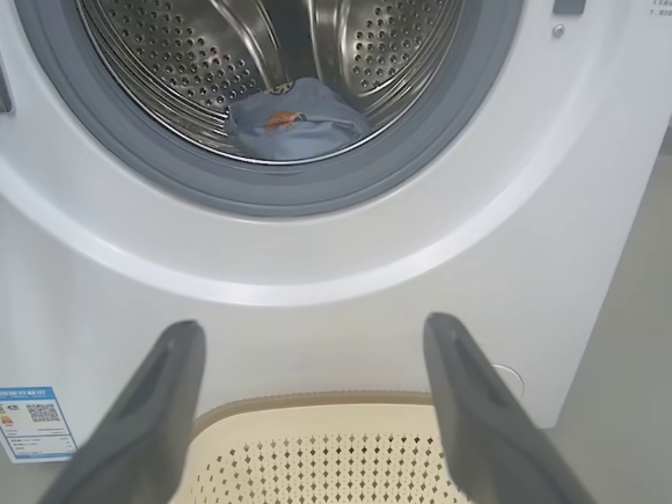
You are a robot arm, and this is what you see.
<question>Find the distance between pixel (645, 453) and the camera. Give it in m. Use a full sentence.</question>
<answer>From the lens, pixel (645, 453) is about 0.583 m away.</answer>
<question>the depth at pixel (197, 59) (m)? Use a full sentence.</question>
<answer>The depth of pixel (197, 59) is 0.595 m.</answer>
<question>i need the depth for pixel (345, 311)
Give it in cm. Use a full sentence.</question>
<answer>Along the camera's viewing axis, pixel (345, 311) is 47.0 cm out.</answer>
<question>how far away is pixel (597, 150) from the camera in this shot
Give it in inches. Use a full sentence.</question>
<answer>From the viewpoint of this photo, pixel (597, 150) is 16.0 in away.</answer>
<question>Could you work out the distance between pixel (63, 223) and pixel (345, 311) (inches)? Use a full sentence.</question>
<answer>Going straight from pixel (63, 223) to pixel (345, 311) covers 9.0 in.</answer>
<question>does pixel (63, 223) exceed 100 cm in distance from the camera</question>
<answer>No</answer>
